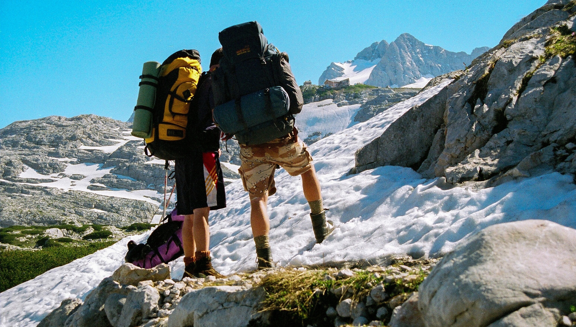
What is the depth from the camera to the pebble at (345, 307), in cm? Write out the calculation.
Opposite edges: (346, 298), (346, 317)
True size parallel to the image plane ~ 12.8 cm
Size in pixels = 317 - 298 = 19 px
Focal length ~ 390 px
Distance = focal length * true size / size in pixels = 390 * 12.8 / 19 = 262.7 cm
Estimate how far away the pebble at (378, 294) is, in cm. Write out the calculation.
Opposite edges: (374, 286), (382, 301)
True size parallel to the image plane ~ 11.6 cm
Size in pixels = sqrt((382 - 374)**2 + (301 - 286)**2) = 17 px
Distance = focal length * true size / size in pixels = 390 * 11.6 / 17 = 266.1 cm
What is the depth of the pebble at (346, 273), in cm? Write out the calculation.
Opposite edges: (337, 273), (353, 273)
True size parallel to the image plane ~ 12.1 cm
Size in pixels = 353 - 337 = 16 px
Distance = focal length * true size / size in pixels = 390 * 12.1 / 16 = 294.9 cm
